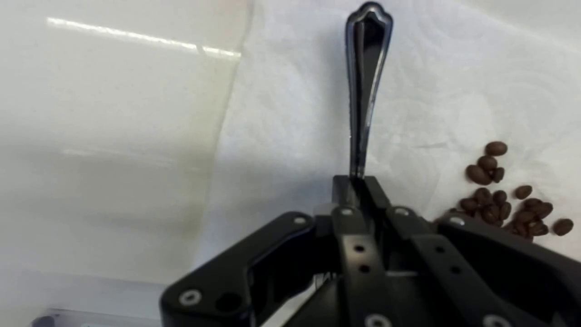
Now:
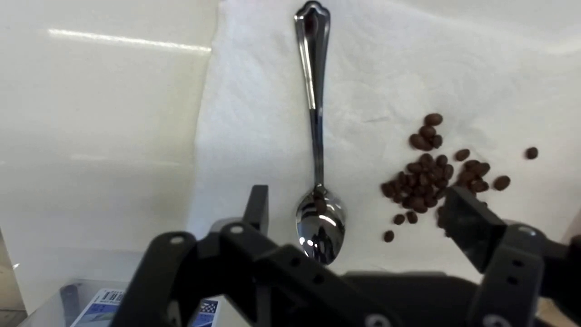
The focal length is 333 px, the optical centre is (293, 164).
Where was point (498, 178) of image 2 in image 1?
[560, 221]
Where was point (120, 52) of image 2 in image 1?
[132, 47]
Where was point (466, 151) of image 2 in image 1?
[528, 188]
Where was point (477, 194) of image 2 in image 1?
[534, 238]
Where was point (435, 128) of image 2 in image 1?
[497, 159]
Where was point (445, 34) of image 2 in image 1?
[524, 50]
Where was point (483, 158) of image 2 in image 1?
[545, 197]
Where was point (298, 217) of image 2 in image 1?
hidden
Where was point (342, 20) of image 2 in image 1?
[404, 25]
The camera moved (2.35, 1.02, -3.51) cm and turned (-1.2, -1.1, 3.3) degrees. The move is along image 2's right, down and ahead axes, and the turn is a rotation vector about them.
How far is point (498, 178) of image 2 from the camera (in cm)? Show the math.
Same point in image 1: (560, 221)
Lens distortion: small
Without the rotation = (560, 221) rotated by (1.2, 1.1, -3.3) degrees = (573, 199)
Shift in x = 573 − 498 = 75 px
Pixels from centre = 573 − 293 = 280 px
Depth = (focal length × move right − pixels from centre × move ahead) / shift = (333 × 2.35 − 280 × (-3.51)) / 75 = (782.55 − (-982.8)) / 75 = 1765.35 / 75 = 23.5 cm
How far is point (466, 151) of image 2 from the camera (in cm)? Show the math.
Same point in image 1: (528, 188)
Lens distortion: small
Without the rotation = (528, 188) rotated by (1.2, 1.1, -3.3) degrees = (538, 167)
Shift in x = 538 − 466 = 72 px
Pixels from centre = 538 − 293 = 245 px
Depth = (focal length × move right − pixels from centre × move ahead) / shift = (333 × 2.35 − 245 × (-3.51)) / 72 = (782.55 − (-859.95)) / 72 = 1642.5 / 72 = 22.8 cm
